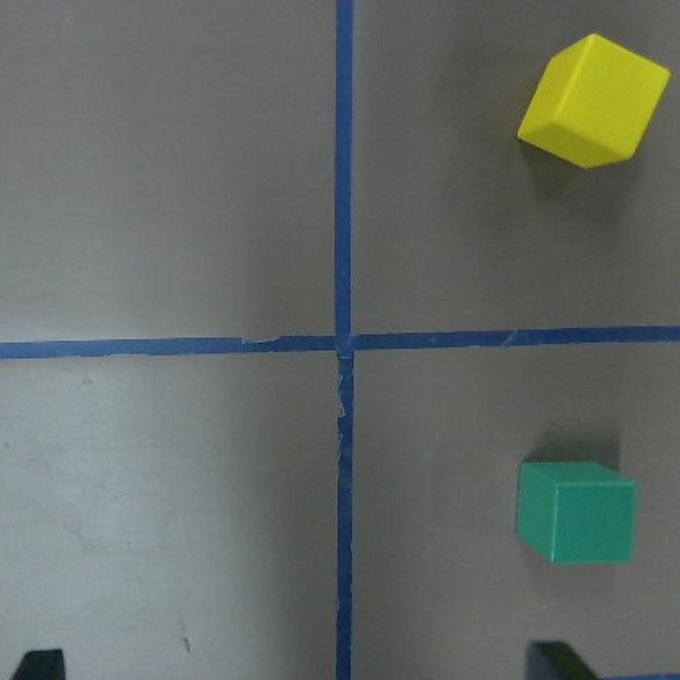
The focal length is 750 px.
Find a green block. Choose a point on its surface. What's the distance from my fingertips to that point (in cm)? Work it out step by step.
Where the fingertips would meet: at (289, 661), depth ≈ 16.0 cm
Green block: at (576, 512), depth ≈ 43.8 cm
Ahead = object depth − fingertip depth = 43.8 − 16.0 = 27.8 cm
Right of the fingertips ≈ 18.8 cm
Down from the fingertips ≈ 1.4 cm
Straight-line distance = √(ahead² + right² + down²) = √(27.8² + 18.8² + 1.4²) = 33.6 cm
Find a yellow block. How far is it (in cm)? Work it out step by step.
Pixel: (593, 101)
Edge pixels: (541, 79), (647, 129)
Apparent size = √((647 − 541)² + (129 − 79)²) = 117 px
Actual size ≈ 6.5 cm
Depth = focal length × actual size ÷ apparent size = 750 × 6.5 ÷ 117 = 41.7 cm
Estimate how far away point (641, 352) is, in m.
0.474
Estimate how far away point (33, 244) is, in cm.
44.5
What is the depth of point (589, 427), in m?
0.481
